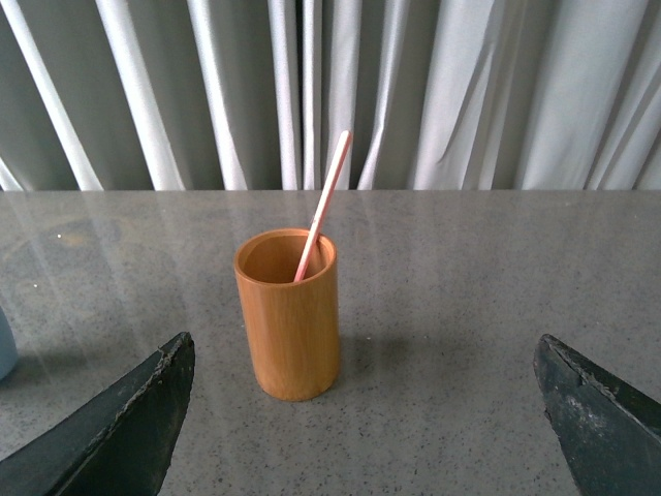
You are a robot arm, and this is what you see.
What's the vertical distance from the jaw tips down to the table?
23.6 cm

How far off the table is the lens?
31.1 cm

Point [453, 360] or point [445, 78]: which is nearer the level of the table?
point [453, 360]

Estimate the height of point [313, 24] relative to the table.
25.7 cm

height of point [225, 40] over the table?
23.7 cm

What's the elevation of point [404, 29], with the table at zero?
24.8 cm

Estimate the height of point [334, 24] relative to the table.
25.6 cm

